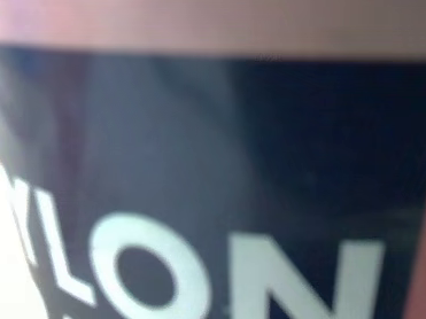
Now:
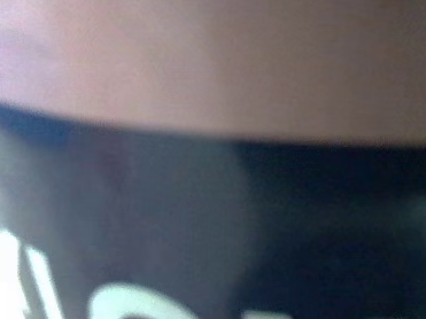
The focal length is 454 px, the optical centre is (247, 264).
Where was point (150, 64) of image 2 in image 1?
out of view
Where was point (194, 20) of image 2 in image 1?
out of view
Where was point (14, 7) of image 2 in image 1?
out of view
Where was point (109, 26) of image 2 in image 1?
out of view
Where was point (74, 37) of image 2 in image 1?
out of view
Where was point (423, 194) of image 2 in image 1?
moved
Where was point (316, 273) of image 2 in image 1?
moved
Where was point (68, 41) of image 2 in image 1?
out of view
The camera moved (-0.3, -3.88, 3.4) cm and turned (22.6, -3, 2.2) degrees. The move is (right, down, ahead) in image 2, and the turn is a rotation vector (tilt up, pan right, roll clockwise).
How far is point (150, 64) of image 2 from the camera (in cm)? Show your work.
Same point in image 1: out of view, so can't triangulate
Estimated depth ≈ 2.7 cm
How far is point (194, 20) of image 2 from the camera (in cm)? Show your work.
Same point in image 1: out of view, so can't triangulate
Estimated depth ≈ 2.5 cm
